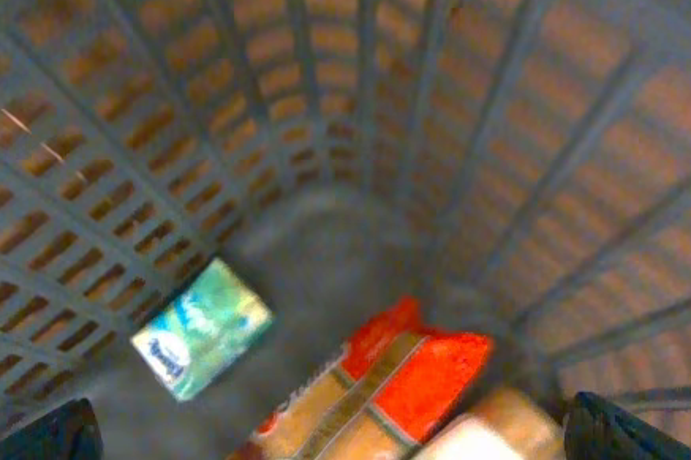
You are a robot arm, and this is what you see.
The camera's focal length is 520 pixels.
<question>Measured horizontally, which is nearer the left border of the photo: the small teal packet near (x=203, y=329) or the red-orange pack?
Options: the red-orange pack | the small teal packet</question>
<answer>the small teal packet</answer>
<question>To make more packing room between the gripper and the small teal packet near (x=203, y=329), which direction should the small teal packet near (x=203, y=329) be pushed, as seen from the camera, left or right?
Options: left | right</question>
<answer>left</answer>
